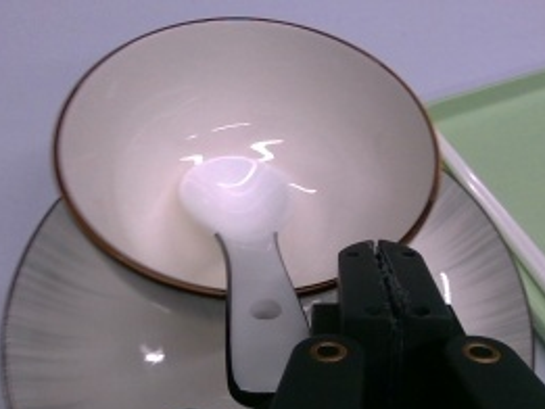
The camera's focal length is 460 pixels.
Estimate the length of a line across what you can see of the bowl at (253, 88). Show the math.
Real size ≈ 11.2 cm
Edge pixels: (55, 157), (437, 157)
Size in the image = 437 - 55 = 382 px
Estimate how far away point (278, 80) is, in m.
0.177
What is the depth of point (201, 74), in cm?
16.8
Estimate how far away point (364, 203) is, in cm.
17.2
